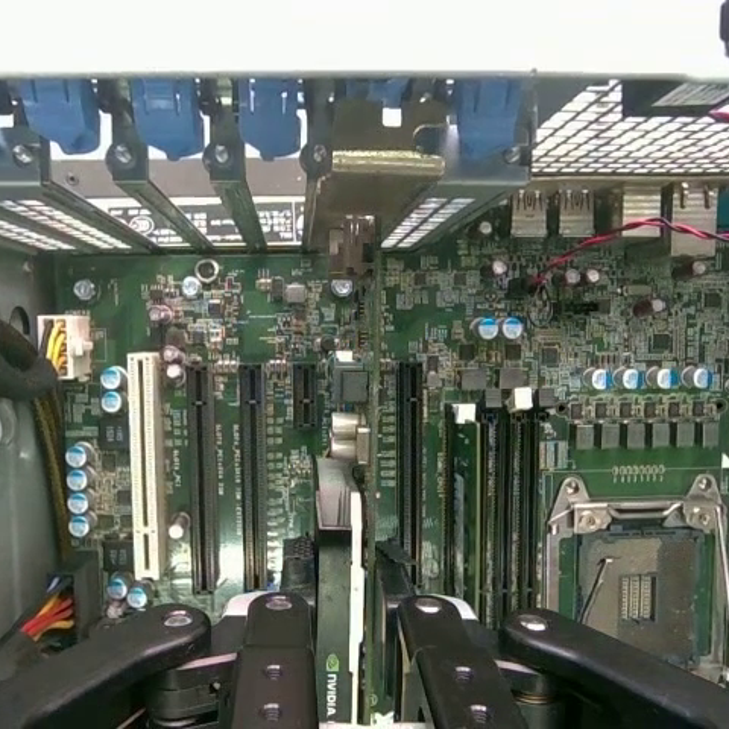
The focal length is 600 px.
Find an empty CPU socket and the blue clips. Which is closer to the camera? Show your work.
Empty CPU socket: pixel (635, 570), depth ≈ 24.4 cm
Blue clips: pixel (172, 114), depth ≈ 11.1 cm
Depths: 11.1 < 24.4
Answer: blue clips
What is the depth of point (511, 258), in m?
0.234
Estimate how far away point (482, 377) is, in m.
0.236
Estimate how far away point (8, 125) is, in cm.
12.1
